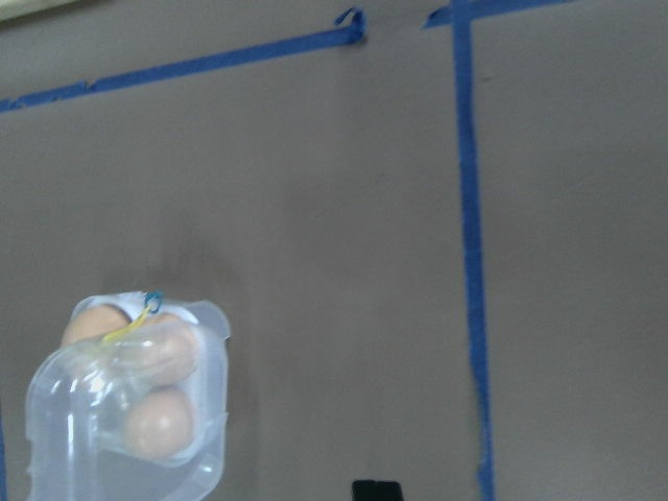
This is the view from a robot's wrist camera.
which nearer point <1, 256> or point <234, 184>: point <234, 184>
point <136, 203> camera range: 34 cm
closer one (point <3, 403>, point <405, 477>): point <405, 477>
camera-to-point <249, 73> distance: 31 cm
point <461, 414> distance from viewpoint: 28 cm
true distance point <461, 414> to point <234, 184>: 20 cm
